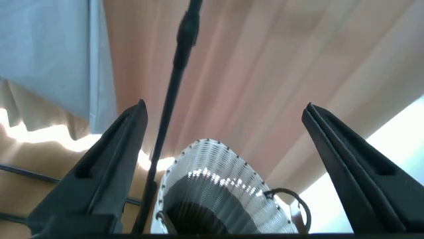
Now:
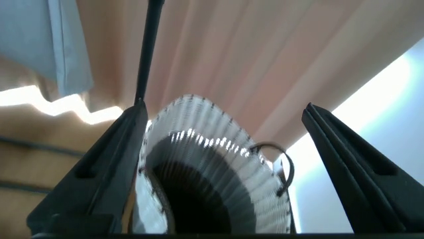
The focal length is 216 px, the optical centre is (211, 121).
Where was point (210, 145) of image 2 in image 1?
[225, 186]
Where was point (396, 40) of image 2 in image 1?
[407, 86]
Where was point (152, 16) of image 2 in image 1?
[176, 77]
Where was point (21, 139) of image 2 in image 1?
[46, 175]
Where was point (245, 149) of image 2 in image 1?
[260, 193]
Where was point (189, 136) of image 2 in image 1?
[204, 178]
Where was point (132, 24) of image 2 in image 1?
[154, 73]
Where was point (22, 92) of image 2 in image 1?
[52, 131]
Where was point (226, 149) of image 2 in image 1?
[241, 191]
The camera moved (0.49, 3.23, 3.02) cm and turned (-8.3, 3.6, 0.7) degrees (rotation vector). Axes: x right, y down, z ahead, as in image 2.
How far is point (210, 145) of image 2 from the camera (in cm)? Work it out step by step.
Match in image 1: (225, 186)
Lens distortion: small
Corrected for the turn = (225, 186) rotated by (8.3, -3.6, -0.7) degrees = (212, 153)
Shift in y = 153 - 145 = 8 px, too small to triangulate
Depth ≈ 70.9 cm
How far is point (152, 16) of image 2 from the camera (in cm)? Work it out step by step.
Match in image 1: (176, 77)
Lens distortion: small
Corrected for the turn = (176, 77) rotated by (8.3, -3.6, -0.7) degrees = (159, 43)
Shift in y = 43 - 16 = 27 px
Pixels from centre = 43 - 121 = -78 px
Depth = (focal length · move down - pixels from centre · move ahead) / shift = (216 · 3.23 - (-78) · 3.02) / 27 = (697.68 - (-235.56)) / 27 = 933.24 / 27 = 34.6 cm
